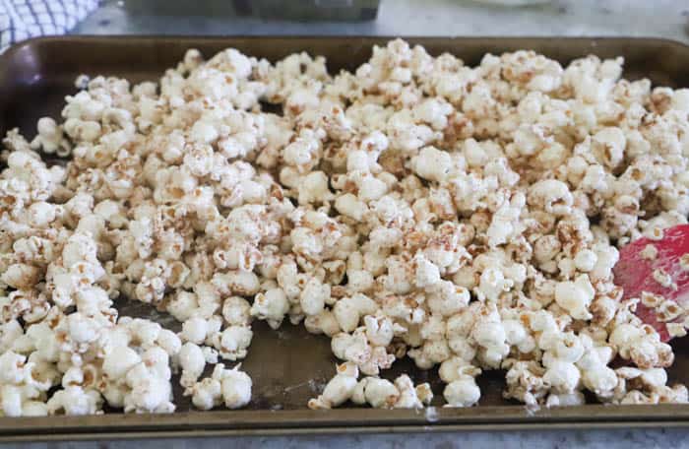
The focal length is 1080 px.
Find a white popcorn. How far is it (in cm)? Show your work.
Position in the image: (338, 387)
Opposite edges: (318, 408), (356, 366)
Size in pixels = √((356 - 318)² + (408 - 366)²) = 57 px
True size ≈ 3.0 cm
Distance from the camera = focal length · true size / size in pixels = 1080 · 3.0 / 57 = 56.8 cm
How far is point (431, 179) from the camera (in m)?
0.661
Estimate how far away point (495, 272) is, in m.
0.601
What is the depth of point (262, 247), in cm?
63.1
